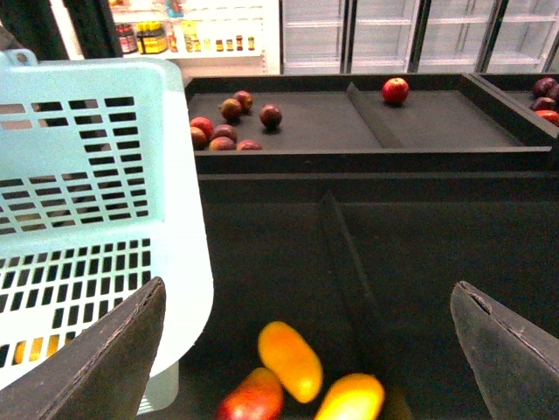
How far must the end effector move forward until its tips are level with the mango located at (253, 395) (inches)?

Around 7.0 in

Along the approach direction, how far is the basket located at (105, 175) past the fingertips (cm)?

Around 26.5 cm

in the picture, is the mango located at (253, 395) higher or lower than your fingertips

Lower

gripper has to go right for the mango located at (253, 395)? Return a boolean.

False

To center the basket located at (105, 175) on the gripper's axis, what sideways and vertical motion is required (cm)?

Left by 19.6 cm; down by 8.0 cm

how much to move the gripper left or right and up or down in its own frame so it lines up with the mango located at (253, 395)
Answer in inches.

Left by 1.6 in; down by 13.0 in

